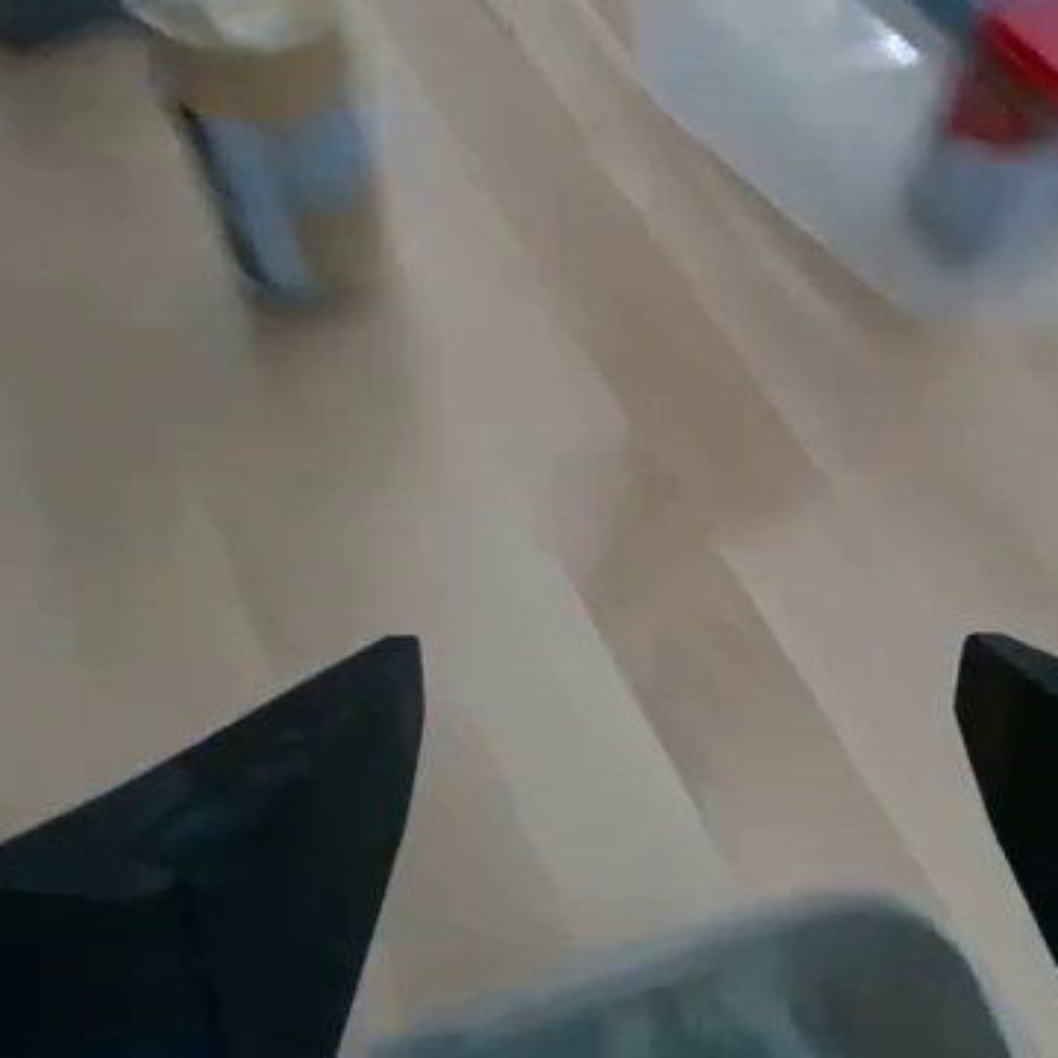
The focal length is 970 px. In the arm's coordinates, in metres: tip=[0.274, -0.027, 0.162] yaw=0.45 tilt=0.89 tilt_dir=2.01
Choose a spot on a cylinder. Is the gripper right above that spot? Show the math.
Cylinder: at (265, 148)
Where the gripper would land: (636, 923)
Offset right in the picture ≈ -0.109 m
Offset up in the picture ≈ 0.196 m
Picture right, in the arm's axes = (cos(yaw), sin(yaw)) = (cos(0.45), sin(0.45)) = (0.900, 0.435)
Picture up, in the arm's axes = (-sin(yaw), cos(yaw)) = (-0.435, 0.900)
Move = offset right × picture right + offset up × picture up = -0.109 × (0.900, 0.435) + 0.196 × (-0.435, 0.900) = (-0.183, 0.129) m
New position = tip + move = (0.274, -0.027) + (-0.183, 0.129) = (0.091, 0.102) m
Length of the move = √((-0.183)² + 0.129²) = 0.224 m
Lined up (within 0.02 m)? 0.224 ≥ 0.02, so no
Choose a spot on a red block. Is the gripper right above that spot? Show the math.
Red block: at (1021, 116)
Where the gripper would land: (636, 923)
Offset right in the picture ≈ 0.126 m
Offset up in the picture ≈ 0.239 m
Picture right, in the arm's axes = (cos(yaw), sin(yaw)) = (cos(0.45), sin(0.45)) = (0.900, 0.435)
Picture up, in the arm's axes = (-sin(yaw), cos(yaw)) = (-0.435, 0.900)
Move = offset right × picture right + offset up × picture up = 0.126 × (0.900, 0.435) + 0.239 × (-0.435, 0.900) = (0.009, 0.270) m
New position = tip + move = (0.274, -0.027) + (0.009, 0.270) = (0.283, 0.243) m
Length of the move = √(0.009² + 0.270²) = 0.270 m
Lined up (within 0.02 m)? 0.270 ≥ 0.02, so no
